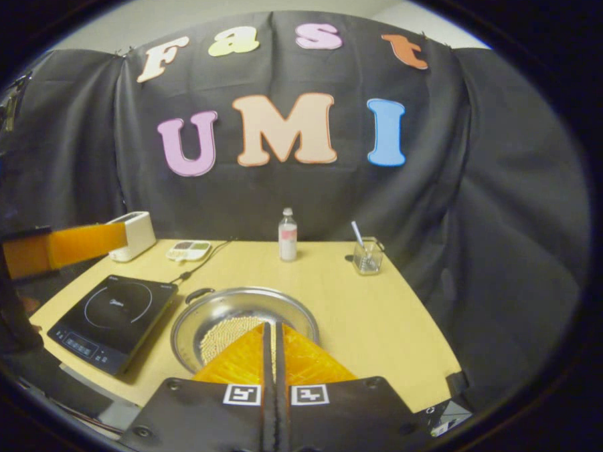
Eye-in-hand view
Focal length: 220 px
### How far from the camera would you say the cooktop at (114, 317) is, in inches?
11.8 in

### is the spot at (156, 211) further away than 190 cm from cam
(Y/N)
N

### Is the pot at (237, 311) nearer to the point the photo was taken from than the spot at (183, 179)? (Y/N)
Y

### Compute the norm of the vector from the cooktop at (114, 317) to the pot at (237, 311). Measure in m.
0.313 m

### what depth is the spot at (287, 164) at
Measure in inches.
29.6 in

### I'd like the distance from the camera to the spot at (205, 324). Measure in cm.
37.9 cm

